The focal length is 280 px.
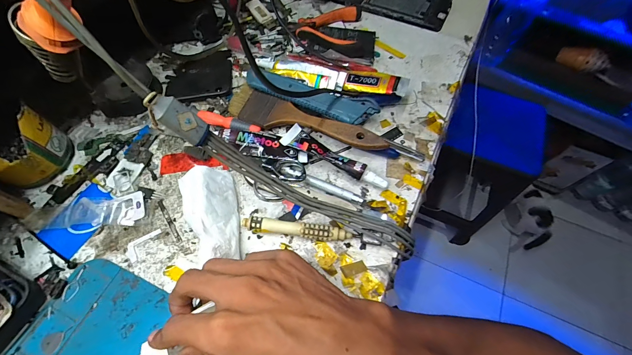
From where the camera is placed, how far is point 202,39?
35.8cm

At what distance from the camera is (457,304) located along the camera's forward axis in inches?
40.11

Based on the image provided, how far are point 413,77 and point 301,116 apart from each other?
15.5 cm

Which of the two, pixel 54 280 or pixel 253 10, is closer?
pixel 54 280

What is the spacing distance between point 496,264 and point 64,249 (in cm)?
124.6

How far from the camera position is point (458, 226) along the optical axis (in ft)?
3.307

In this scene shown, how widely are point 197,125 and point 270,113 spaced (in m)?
0.137

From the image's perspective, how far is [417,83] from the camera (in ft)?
1.092

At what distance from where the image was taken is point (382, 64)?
34.9 cm

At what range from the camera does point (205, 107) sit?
1.028 ft

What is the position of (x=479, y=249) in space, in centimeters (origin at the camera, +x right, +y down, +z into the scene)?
(64.5, 28.3, 109.2)

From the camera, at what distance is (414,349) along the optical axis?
178 mm

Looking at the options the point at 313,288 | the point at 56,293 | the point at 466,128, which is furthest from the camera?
the point at 466,128

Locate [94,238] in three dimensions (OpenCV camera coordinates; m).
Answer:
(-0.195, 0.054, 0.244)

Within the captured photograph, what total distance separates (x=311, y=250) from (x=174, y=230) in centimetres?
12.3

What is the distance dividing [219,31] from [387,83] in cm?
24.4

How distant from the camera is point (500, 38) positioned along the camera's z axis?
2.829 feet

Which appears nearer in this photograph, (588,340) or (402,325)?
(402,325)

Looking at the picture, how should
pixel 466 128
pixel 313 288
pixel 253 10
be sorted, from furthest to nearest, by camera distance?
pixel 466 128, pixel 253 10, pixel 313 288

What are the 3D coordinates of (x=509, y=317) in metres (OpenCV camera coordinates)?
(0.682, 0.496, 0.981)

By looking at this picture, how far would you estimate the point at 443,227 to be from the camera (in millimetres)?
1113

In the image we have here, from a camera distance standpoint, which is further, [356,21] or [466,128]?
[466,128]

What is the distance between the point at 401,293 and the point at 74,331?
100.9cm
